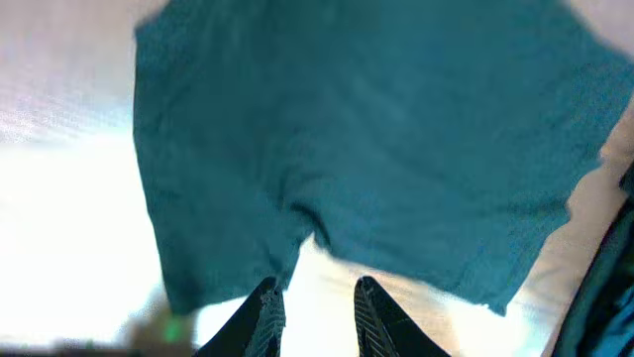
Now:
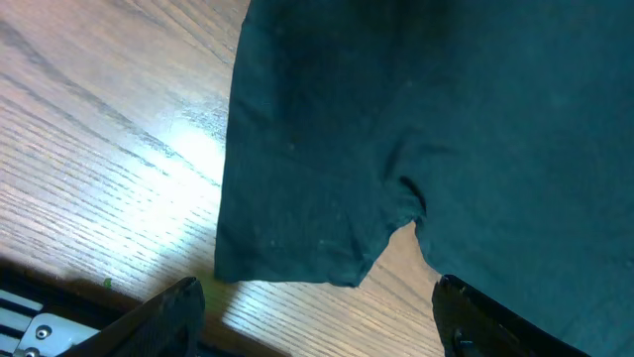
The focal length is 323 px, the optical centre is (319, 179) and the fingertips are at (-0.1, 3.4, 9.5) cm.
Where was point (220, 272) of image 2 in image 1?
[176, 310]
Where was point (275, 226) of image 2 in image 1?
[208, 266]
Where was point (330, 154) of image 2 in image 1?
[232, 202]
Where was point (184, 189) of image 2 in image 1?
[129, 261]
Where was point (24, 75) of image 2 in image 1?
out of view
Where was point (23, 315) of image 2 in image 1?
out of view
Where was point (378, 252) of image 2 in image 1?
[294, 261]
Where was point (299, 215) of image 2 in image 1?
[223, 252]
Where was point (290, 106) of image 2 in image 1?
[190, 178]
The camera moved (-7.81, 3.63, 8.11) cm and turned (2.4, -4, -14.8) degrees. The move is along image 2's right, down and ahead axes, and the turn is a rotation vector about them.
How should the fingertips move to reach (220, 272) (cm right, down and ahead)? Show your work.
Same point in image 1: (176, 310)
Lens distortion: small
With the camera's turn undone = (176, 310) rotated by (-2.4, 4, 14.8) degrees = (170, 284)
Disparity in x = 170 − 220 = -50 px
Pixels from centre = 170 − 319 = -149 px
Depth = (focal length × move right − pixels from centre × move ahead) / disparity = (323 × (-7.81) − (-149) × 8.11) / (-50) = (-2522.63 − (-1208.39)) / (-50) = -1314.24 / (-50) = 26.3 cm
Right of the camera = (x − centre x) × depth / focal length = (220 − 319) × 26.3 / 323 = -8.1 cm
Down from the camera = (y − centre y) × depth / focal length = (272 − 179) × 26.3 / 323 = 7.6 cm
From the fingertips = (right, down, depth) − fingertips = (-8.1, 7.6, 26.3) − (-0.1, 3.4, 9.5) = (-8.0, 4.2, 16.8) cm
If I closed now, would that point be between the fingertips? no
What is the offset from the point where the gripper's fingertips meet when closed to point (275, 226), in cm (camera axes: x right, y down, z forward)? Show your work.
Same point in image 1: (208, 266)
Lens distortion: small
With the camera's turn undone = (208, 266) rotated by (-2.4, 4, 14.8) degrees = (212, 250)
Disparity in x = 212 − 275 = -63 px
Pixels from centre = 212 − 319 = -107 px
Depth = (focal length × move right − pixels from centre × move ahead) / disparity = (323 × (-7.81) − (-107) × 8.11) / (-63) = (-2522.63 − (-867.77)) / (-63) = -1654.86 / (-63) = 26.3 cm
Right of the camera = (x − centre x) × depth / focal length = (275 − 319) × 26.3 / 323 = -3.6 cm
Down from the camera = (y − centre y) × depth / focal length = (226 − 179) × 26.3 / 323 = 3.8 cm
From the fingertips = (right, down, depth) − fingertips = (-3.6, 3.8, 26.3) − (-0.1, 3.4, 9.5) = (-3.5, 0.4, 16.8) cm
If I closed now, would that point be between the fingertips? no
